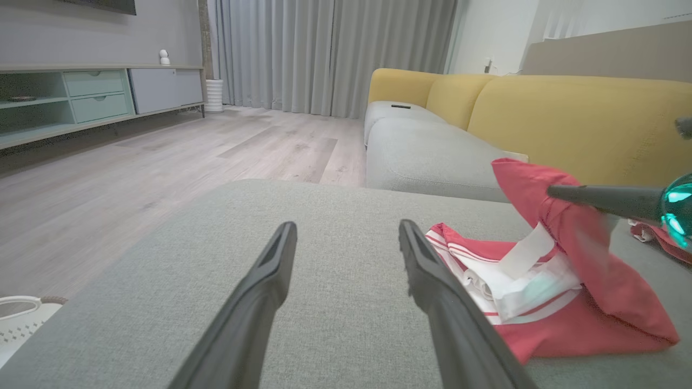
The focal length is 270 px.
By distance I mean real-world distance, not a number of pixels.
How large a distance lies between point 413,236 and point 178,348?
0.23 metres

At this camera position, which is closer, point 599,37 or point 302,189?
point 302,189

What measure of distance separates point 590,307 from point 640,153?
2.200ft

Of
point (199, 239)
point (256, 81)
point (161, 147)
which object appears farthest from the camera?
point (256, 81)

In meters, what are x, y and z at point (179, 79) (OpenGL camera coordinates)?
(-1.506, 1.150, -2.349)

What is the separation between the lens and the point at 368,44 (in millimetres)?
3437

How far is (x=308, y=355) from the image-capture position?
219 millimetres

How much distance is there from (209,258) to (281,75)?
3.91 metres

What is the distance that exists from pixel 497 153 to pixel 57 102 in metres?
2.33

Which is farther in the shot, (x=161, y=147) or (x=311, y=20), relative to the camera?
(x=311, y=20)

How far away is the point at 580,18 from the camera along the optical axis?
4.978 feet

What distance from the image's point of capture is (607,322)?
0.24 meters

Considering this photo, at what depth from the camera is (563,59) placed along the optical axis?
131.7cm

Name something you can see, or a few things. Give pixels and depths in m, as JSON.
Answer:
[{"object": "garment", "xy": [568, 302], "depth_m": 0.243}, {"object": "low cabinet", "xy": [81, 97], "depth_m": 1.511}]

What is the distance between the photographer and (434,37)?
335.6 centimetres

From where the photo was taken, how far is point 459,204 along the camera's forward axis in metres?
0.50

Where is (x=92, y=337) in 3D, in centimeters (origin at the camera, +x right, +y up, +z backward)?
(-22.1, -11.6, -21.9)

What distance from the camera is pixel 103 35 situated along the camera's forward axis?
1.89m
